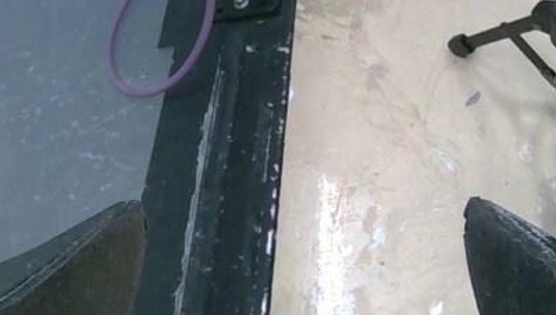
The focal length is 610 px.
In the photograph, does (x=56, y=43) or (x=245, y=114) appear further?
(x=56, y=43)

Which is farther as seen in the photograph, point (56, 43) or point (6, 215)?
point (56, 43)

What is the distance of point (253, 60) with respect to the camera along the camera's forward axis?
1.656 ft

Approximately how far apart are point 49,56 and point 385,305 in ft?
1.355

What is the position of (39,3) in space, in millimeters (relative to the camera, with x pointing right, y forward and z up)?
(-253, 647, 164)

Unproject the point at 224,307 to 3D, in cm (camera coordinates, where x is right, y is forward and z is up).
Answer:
(-3.5, 40.8, -10.0)

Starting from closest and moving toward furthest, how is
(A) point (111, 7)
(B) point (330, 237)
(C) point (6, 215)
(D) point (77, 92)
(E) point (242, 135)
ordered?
(B) point (330, 237) → (E) point (242, 135) → (C) point (6, 215) → (D) point (77, 92) → (A) point (111, 7)

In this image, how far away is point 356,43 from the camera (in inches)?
18.87

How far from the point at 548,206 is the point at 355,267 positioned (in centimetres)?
12.7

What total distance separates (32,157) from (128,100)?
98 mm

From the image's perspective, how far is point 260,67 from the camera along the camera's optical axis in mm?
499

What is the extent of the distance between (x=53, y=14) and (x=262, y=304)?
401mm

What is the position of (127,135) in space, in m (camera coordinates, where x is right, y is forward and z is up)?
(-0.125, 0.510, 0.019)

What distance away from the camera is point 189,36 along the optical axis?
54.0 cm

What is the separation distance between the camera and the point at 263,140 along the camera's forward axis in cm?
46.3

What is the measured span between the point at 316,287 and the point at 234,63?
210mm

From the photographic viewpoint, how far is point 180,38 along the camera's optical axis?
0.545 meters

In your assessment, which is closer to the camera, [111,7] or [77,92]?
[77,92]

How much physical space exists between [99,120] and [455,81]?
0.988 feet

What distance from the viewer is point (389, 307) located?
372 mm

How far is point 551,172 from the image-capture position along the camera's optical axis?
1.226ft

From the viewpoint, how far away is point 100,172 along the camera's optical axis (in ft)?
1.640

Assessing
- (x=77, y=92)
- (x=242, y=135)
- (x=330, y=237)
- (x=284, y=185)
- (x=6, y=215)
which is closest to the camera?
(x=330, y=237)
